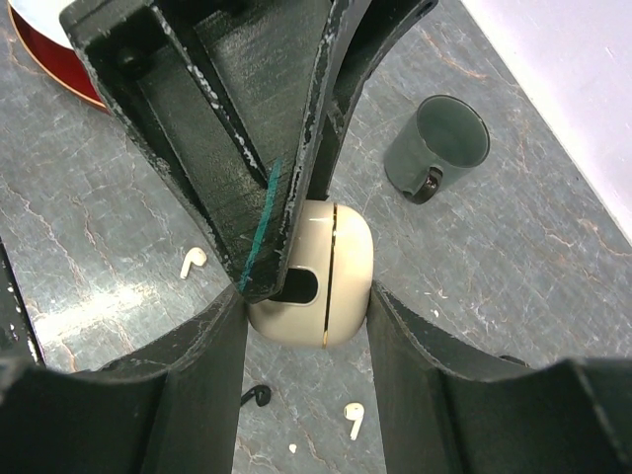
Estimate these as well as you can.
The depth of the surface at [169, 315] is thirty-five centimetres.
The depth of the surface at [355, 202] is forty-four centimetres.
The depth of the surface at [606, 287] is fifty-one centimetres.
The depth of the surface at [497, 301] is forty-five centimetres.
